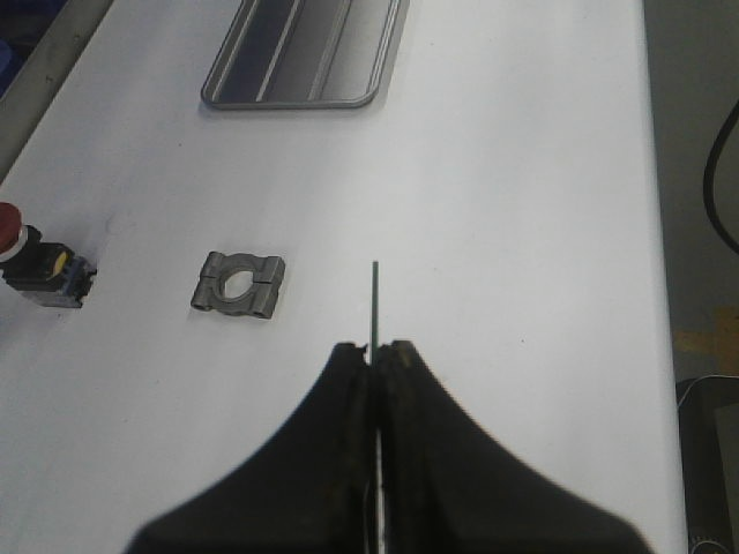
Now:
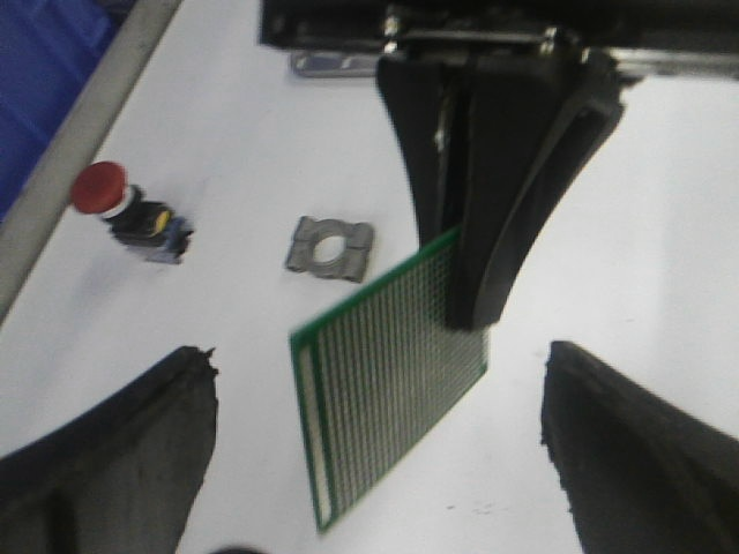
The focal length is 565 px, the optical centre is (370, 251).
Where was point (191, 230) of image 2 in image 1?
[93, 270]
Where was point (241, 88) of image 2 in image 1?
[151, 122]
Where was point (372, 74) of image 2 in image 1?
[285, 107]
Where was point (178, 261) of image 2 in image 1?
[79, 304]
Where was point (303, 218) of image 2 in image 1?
[211, 254]
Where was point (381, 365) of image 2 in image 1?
moved
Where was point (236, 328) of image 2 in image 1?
[138, 373]
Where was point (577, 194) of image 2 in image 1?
[481, 223]
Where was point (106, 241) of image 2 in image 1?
[2, 285]
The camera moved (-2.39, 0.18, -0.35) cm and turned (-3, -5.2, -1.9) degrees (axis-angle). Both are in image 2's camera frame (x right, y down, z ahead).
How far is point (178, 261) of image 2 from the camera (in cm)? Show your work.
Same point in image 1: (79, 304)
Lens distortion: small
With the camera's turn undone = (79, 304) rotated by (3, 5.2, 1.9) degrees = (141, 264)
Parallax in x = 141 - 178 = -37 px
Pixels from centre = 141 - 370 = -229 px
Depth = (focal length * move right - pixels from centre * move ahead) / parallax = (565 * (-2.39) - (-229) * (-0.35)) / (-37) = (-1350.35 - 80.15) / (-37) = -1430.5 / (-37) = 38.7 cm
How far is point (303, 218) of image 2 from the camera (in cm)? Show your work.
Same point in image 1: (211, 254)
Lens distortion: small
With the camera's turn undone = (211, 254) rotated by (3, 5.2, 1.9) degrees = (265, 220)
Parallax in x = 265 - 303 = -38 px
Pixels from centre = 265 - 370 = -105 px
Depth = (focal length * move right - pixels from centre * move ahead) / parallax = (565 * (-2.39) - (-105) * (-0.35)) / (-38) = (-1350.35 - 36.75) / (-38) = -1387.1 / (-38) = 36.5 cm
